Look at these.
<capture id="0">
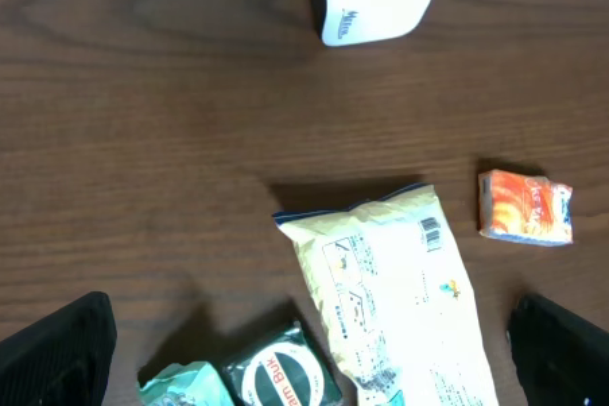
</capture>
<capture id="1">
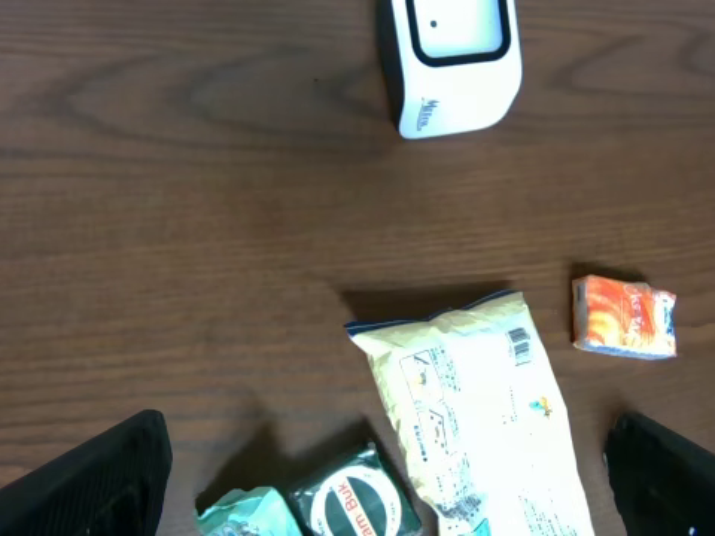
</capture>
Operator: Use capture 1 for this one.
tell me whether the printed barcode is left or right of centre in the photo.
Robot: right
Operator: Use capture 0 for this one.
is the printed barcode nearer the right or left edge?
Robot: right
